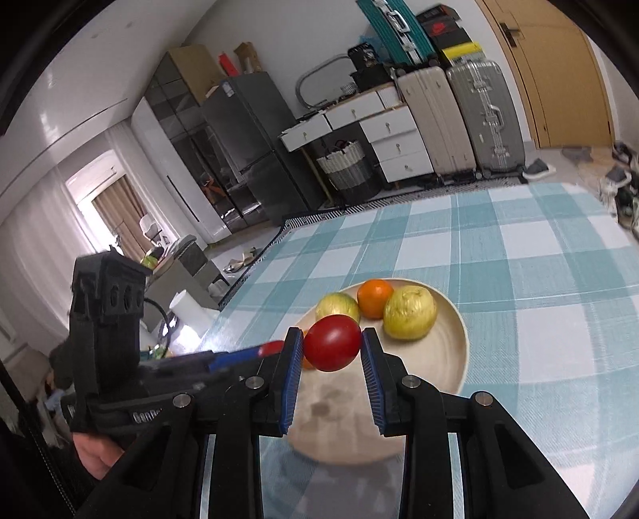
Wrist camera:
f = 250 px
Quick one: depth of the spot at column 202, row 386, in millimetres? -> 126 millimetres, roughly.
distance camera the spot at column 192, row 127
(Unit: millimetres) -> It's 2000 millimetres away.
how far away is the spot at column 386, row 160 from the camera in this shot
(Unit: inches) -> Somewhere near 61.0 inches.
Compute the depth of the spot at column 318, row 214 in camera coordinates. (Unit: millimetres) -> It's roughly 2080 millimetres from the lens.
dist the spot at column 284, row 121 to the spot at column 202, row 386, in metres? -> They're about 2.232 metres apart.
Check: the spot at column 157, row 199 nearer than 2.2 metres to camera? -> Nope.
